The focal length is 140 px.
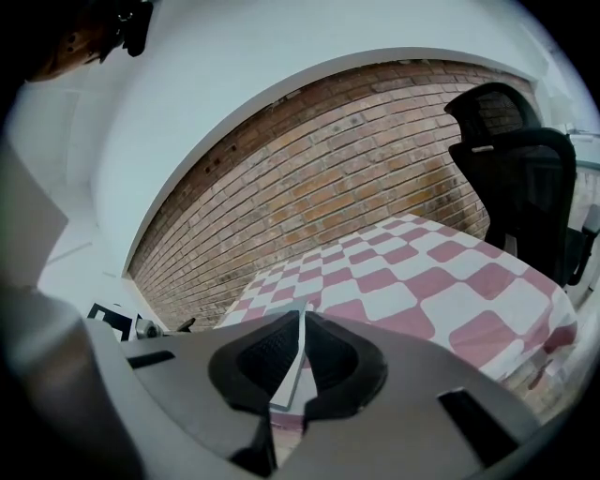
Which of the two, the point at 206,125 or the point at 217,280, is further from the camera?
the point at 217,280

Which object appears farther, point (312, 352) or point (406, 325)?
point (406, 325)

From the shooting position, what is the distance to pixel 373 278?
11.90 inches

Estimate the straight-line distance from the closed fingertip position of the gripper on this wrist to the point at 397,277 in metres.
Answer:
0.27

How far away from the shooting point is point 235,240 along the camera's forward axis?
2.407 feet

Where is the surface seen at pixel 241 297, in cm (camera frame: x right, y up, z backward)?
(-25.2, -24.1, -54.6)

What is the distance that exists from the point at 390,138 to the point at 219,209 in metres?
0.89

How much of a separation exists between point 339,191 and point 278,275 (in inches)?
17.35

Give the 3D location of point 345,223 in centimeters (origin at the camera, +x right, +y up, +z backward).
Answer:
(19.6, 7.4, -61.3)

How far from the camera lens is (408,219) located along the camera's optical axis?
1.528 ft

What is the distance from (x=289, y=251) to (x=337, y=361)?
0.64m

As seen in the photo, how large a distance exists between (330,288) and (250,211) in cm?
52.5

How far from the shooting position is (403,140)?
455 millimetres

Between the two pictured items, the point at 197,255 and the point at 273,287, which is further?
the point at 197,255

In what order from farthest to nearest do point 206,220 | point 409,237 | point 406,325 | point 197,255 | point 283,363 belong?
point 197,255 → point 206,220 → point 409,237 → point 406,325 → point 283,363

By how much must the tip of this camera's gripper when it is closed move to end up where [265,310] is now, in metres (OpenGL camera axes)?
(-0.097, -0.153, -0.276)

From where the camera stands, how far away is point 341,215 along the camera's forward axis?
60.4 cm

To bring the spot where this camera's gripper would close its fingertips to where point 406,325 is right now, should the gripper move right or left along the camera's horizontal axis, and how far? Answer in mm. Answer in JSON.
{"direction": "right", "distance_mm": 166}

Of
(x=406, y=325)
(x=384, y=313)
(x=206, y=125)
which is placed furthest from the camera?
(x=206, y=125)

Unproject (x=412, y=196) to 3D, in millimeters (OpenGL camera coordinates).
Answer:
(497, 196, -521)

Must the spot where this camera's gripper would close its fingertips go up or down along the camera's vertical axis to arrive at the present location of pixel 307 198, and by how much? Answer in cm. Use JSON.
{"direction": "up", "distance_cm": 23.7}

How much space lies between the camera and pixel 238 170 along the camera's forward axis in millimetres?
611

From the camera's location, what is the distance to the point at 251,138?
1.816 feet

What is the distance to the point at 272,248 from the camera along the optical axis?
0.71 m

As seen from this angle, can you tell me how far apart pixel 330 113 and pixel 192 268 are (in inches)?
48.93

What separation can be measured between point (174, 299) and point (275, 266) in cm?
128.8

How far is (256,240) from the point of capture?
2.335ft
